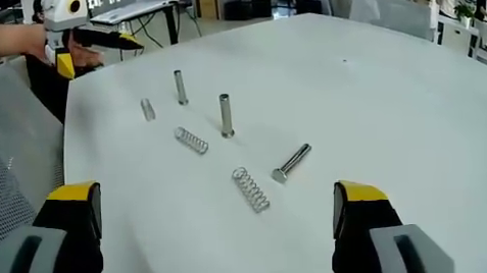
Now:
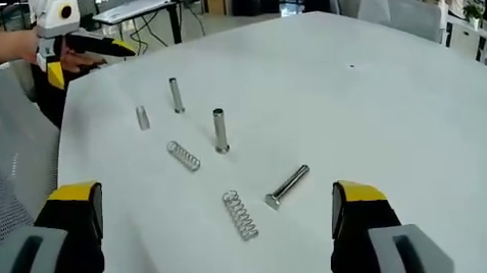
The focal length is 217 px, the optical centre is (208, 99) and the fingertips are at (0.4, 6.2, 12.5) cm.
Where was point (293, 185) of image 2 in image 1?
[298, 161]
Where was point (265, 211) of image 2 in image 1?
[273, 186]
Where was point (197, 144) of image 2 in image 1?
[204, 129]
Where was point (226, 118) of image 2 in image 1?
[230, 103]
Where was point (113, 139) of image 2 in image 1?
[119, 131]
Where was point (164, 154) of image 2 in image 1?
[172, 140]
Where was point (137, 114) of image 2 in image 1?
[142, 106]
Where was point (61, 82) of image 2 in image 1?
[71, 72]
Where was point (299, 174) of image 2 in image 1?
[302, 152]
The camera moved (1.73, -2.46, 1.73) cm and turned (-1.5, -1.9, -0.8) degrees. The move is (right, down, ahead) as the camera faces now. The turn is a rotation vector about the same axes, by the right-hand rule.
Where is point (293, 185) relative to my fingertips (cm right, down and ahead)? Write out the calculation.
In image 1: (298, 161)
Lens distortion: too large to triangulate
Estimated depth ≈ 20.5 cm
Right of the camera ≈ 9.1 cm
Down from the camera ≈ 9.2 cm
Offset = (right, down, depth) - fingertips = (9.1, 9.2, 20.5) - (0.4, 6.2, 12.5) = (8.7, 3.0, 8.0) cm
Between the fingers? no
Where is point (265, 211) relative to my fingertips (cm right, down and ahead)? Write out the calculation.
In image 1: (273, 186)
Lens distortion: too large to triangulate
Estimated depth ≈ 18.7 cm
Right of the camera ≈ 5.6 cm
Down from the camera ≈ 11.0 cm
Offset = (right, down, depth) - fingertips = (5.6, 11.0, 18.7) - (0.4, 6.2, 12.5) = (5.2, 4.8, 6.2) cm
Between the fingers? no
